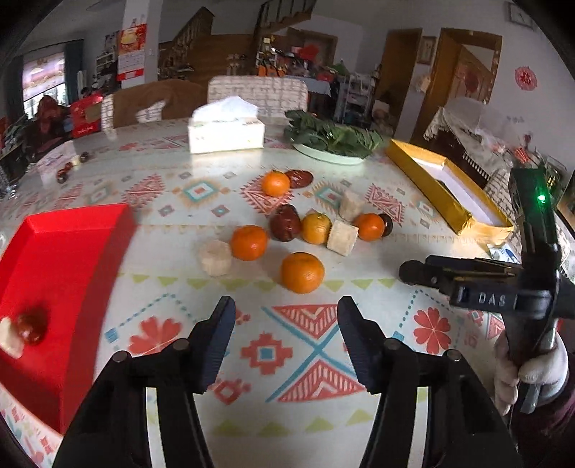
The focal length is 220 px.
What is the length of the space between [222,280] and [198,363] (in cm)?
12.6

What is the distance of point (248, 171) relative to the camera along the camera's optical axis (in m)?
0.333

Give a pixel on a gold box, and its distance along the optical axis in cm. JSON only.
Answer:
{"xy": [446, 191], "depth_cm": 30.8}

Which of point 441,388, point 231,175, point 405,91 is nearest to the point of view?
point 441,388

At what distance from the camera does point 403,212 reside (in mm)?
313

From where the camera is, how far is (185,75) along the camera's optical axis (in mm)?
2519

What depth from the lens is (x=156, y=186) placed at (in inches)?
11.02

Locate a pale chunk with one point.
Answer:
(9, 340)

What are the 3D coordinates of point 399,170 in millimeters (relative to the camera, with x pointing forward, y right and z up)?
(441, 259, 165)

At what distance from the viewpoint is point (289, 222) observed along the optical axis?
0.708 feet

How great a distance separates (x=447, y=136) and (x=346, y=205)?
1722 millimetres

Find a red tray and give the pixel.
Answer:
[58,252]

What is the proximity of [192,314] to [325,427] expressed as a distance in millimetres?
134

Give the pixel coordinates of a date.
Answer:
(32,324)

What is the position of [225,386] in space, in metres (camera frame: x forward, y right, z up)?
(0.127, -0.043, -0.100)

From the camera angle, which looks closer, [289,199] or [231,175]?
[289,199]

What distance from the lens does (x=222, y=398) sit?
0.120 m

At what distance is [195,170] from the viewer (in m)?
0.320

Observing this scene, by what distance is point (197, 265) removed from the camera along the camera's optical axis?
196mm

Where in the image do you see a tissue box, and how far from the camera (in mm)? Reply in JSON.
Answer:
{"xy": [226, 131], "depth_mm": 350}

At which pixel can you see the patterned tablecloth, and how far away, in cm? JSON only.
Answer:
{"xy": [288, 360], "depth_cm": 14.7}

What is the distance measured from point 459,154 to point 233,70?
10.368 ft

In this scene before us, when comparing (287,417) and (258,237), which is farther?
(258,237)
